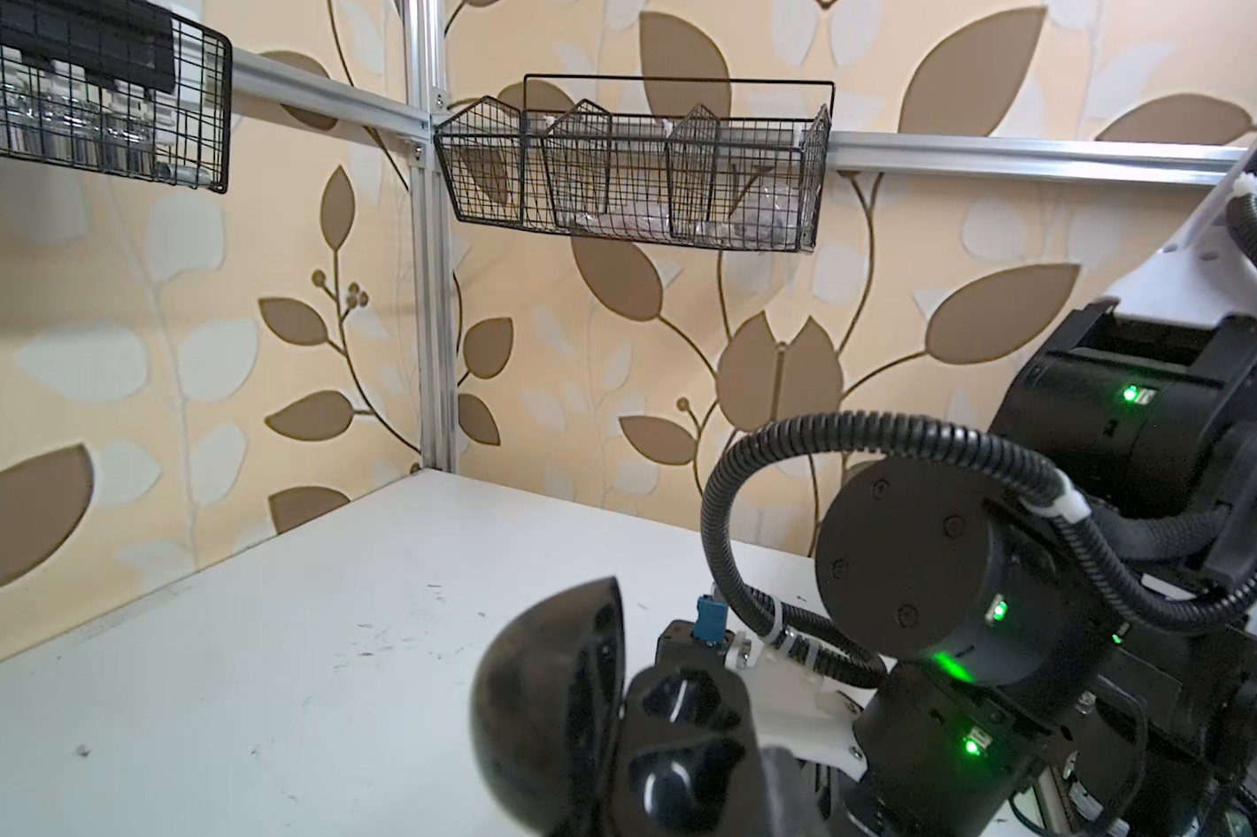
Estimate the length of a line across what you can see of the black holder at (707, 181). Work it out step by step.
Physical span ≈ 44.3 cm
Opposite edges: (438, 156), (825, 167)
Apparent span = √((825 - 438)² + (167 - 156)²) = 387 px
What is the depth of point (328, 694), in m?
0.418
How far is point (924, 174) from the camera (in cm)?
60.6
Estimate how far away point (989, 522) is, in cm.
16.2
